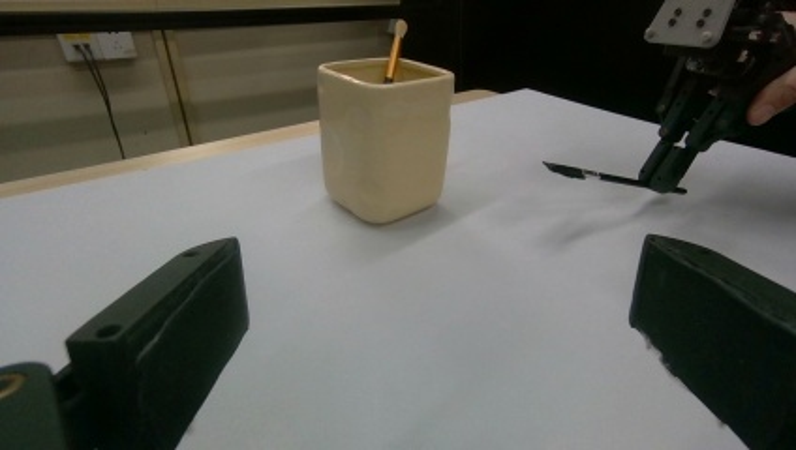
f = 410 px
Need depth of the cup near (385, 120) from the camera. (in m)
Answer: approx. 0.267 meters
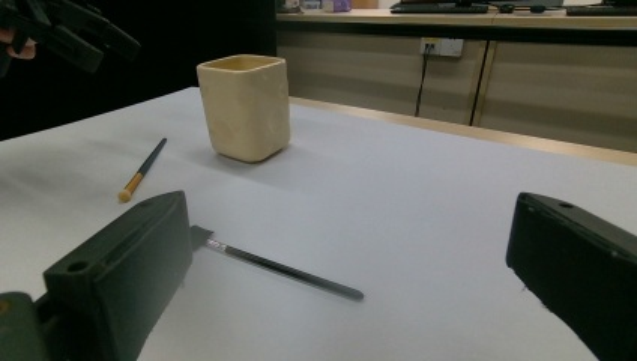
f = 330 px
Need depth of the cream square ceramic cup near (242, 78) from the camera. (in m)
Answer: approx. 0.336 meters
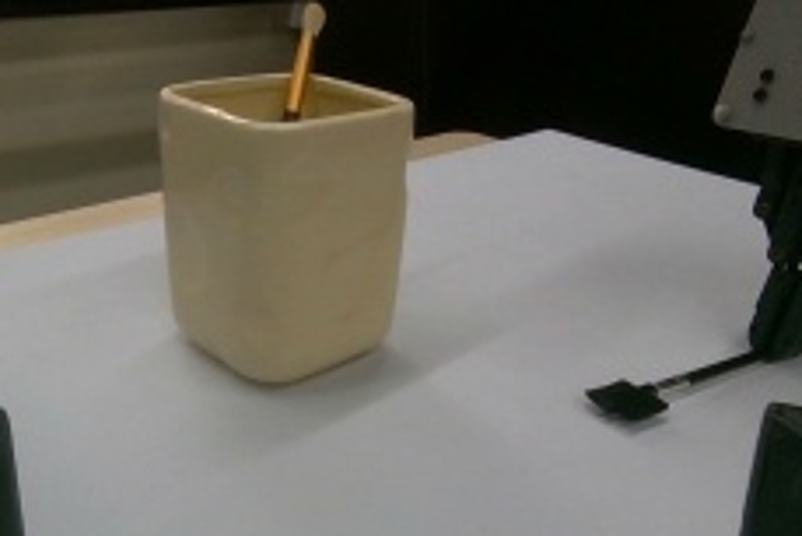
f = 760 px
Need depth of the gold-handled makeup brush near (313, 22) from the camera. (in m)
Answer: approx. 0.329 meters
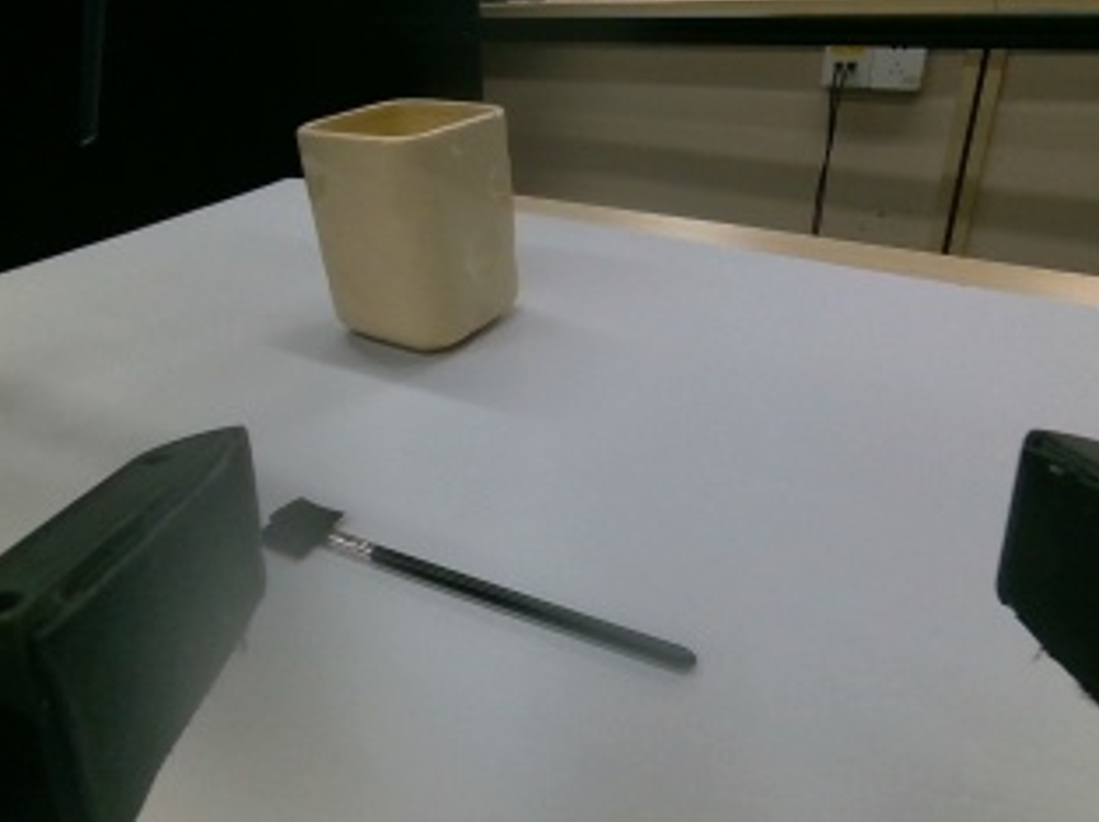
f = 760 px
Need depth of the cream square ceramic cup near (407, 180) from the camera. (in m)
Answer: approx. 0.342 meters
